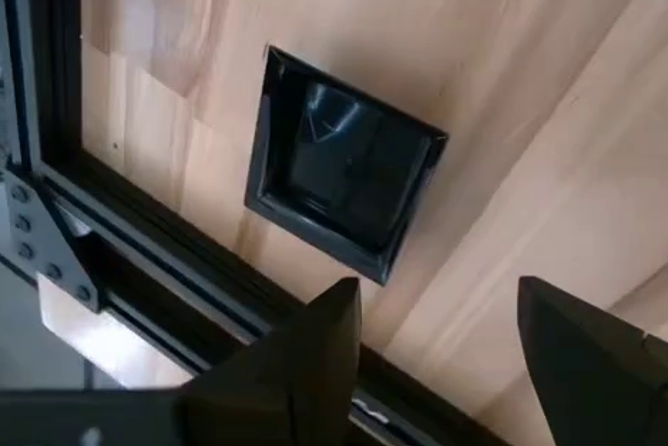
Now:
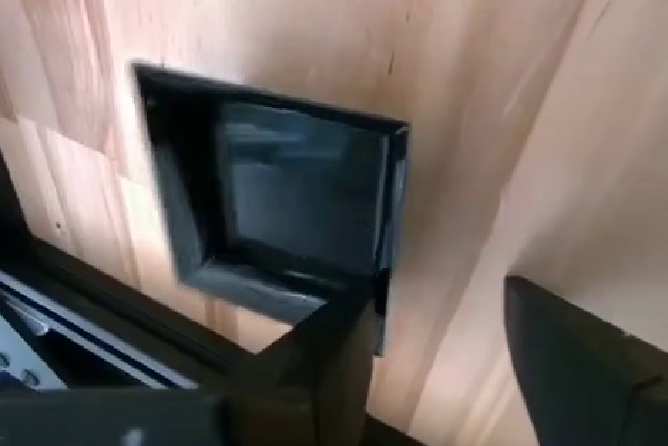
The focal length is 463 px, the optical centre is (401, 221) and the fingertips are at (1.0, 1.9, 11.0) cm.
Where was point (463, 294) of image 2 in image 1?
[454, 250]
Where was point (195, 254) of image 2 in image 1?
[259, 188]
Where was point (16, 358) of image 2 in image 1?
[43, 252]
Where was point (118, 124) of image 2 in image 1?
[209, 80]
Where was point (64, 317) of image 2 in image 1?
[111, 223]
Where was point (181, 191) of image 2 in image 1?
[262, 144]
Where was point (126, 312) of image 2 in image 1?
[165, 228]
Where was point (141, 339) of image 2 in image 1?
[175, 248]
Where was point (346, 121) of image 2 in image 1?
[402, 120]
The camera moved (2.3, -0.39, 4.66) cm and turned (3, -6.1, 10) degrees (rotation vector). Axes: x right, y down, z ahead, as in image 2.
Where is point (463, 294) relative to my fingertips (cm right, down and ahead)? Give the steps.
Match in image 1: (454, 250)
Lens distortion: small
With the camera's turn undone = (454, 250) rotated by (-3, 6.1, -10) degrees = (511, 261)
Shift in x = 511 - 463 = 48 px
Pixels from centre = 511 - 401 = 110 px
Depth = (focal length * move right - pixels from centre * move ahead) / shift = (463 * 2.3 - 110 * 4.66) / 48 = (1064.9 - 512.6) / 48 = 552.3 / 48 = 11.5 cm
Right of the camera = (x - centre x) * depth / focal length = (463 - 401) * 11.5 / 463 = 1.5 cm
Down from the camera = (y - centre y) * depth / focal length = (294 - 221) * 11.5 / 463 = 1.8 cm
Offset = (right, down, depth) - fingertips = (1.5, 1.8, 11.5) - (1.0, 1.9, 11.0) = (0.5, -0.1, 0.5) cm
Between the fingers? yes
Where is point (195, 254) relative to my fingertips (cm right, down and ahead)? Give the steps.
Match in image 1: (259, 188)
Lens distortion: small
With the camera's turn undone = (259, 188) rotated by (-3, 6.1, -10) degrees = (310, 233)
Shift in x = 310 - 195 = 115 px
Pixels from centre = 310 - 401 = -91 px
Depth = (focal length * move right - pixels from centre * move ahead) / shift = (463 * 2.3 - (-91) * 4.66) / 115 = (1064.9 - (-424.06)) / 115 = 1488.96 / 115 = 12.9 cm
Right of the camera = (x - centre x) * depth / focal length = (195 - 401) * 12.9 / 463 = -5.7 cm
Down from the camera = (y - centre y) * depth / focal length = (254 - 221) * 12.9 / 463 = 0.9 cm
Offset = (right, down, depth) - fingertips = (-5.7, 0.9, 12.9) - (1.0, 1.9, 11.0) = (-6.7, -1.0, 1.9) cm
Between the fingers? no
